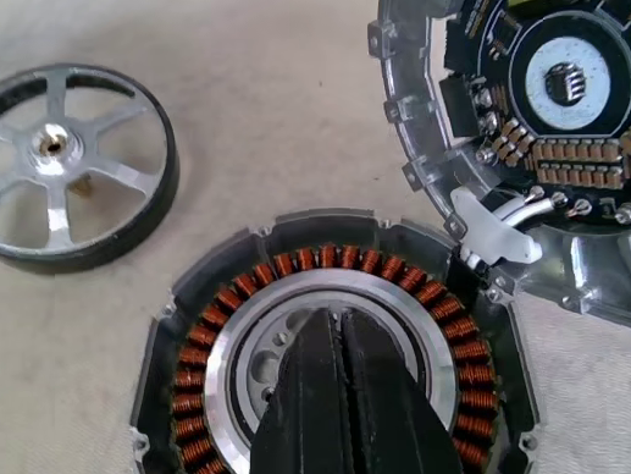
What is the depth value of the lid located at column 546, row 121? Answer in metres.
Roughly 0.082m from the viewpoint.
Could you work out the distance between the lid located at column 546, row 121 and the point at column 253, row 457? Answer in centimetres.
Close to 7.0cm.
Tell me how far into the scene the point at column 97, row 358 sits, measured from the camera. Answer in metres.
0.129m or so.
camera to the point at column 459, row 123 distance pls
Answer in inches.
It's roughly 3.8in from the lens.
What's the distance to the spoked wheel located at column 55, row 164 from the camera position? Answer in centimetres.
Roughly 14.3cm from the viewpoint.
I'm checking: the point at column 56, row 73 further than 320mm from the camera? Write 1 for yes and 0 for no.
0
